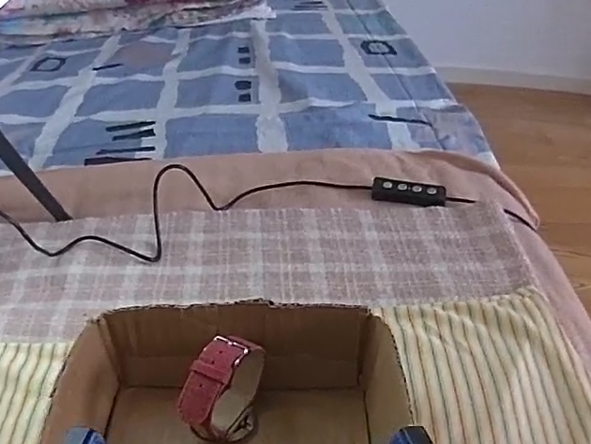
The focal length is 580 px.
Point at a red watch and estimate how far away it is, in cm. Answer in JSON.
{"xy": [214, 403], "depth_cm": 28.5}
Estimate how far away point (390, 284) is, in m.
0.425
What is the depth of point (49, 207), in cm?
50.7
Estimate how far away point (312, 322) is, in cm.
32.1
